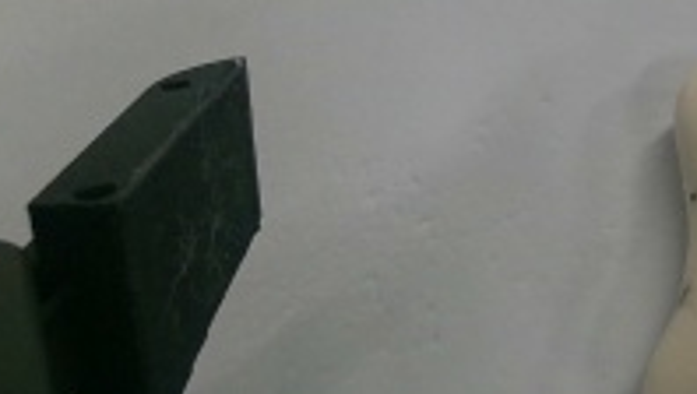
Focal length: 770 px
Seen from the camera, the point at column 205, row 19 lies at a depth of 17.8 cm.
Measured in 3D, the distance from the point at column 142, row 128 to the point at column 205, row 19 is 9.5 cm.
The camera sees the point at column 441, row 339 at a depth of 15.0 cm.
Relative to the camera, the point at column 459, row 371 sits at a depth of 14.8 cm.
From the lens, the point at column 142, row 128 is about 9.0 cm away.
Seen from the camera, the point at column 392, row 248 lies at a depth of 15.7 cm.
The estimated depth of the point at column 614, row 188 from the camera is 16.3 cm.
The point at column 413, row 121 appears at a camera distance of 16.9 cm.
